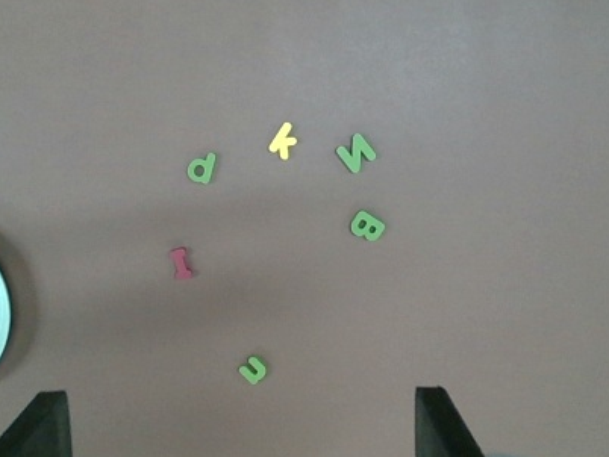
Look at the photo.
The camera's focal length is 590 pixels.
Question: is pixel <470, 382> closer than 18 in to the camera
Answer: no

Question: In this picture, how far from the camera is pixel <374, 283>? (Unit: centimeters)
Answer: 61 cm

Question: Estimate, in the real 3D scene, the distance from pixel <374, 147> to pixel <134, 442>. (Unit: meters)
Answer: 0.41 m

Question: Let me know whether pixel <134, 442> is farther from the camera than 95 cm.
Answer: no

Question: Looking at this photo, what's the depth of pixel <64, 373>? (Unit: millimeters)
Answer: 629 mm

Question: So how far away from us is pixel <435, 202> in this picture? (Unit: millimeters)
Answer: 598 mm

